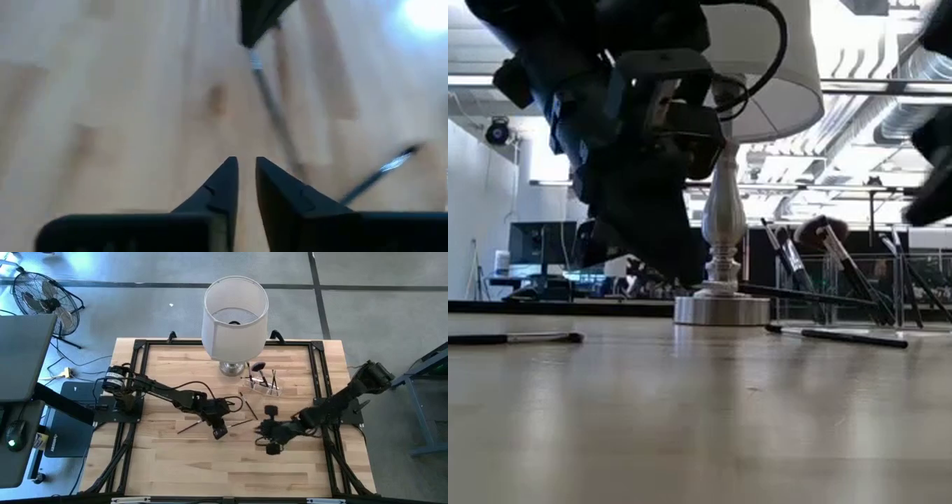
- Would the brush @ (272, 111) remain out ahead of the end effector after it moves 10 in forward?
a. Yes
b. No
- b
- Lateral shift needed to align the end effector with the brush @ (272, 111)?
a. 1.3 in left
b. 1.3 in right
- b
